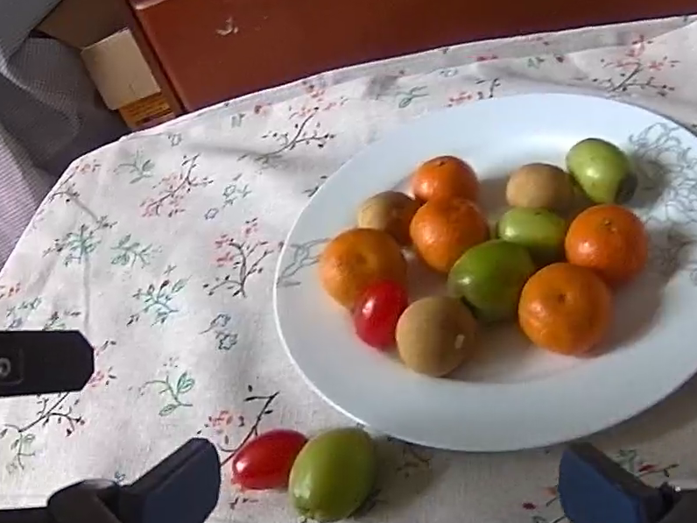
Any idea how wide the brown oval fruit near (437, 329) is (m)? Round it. 0.03 m
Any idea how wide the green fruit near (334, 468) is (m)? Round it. 0.03 m
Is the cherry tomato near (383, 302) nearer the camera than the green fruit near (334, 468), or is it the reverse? The green fruit
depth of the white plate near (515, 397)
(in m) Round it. 0.22 m
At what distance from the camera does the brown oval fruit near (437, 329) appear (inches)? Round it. 9 in
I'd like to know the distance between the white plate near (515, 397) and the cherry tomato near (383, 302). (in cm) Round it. 6 cm
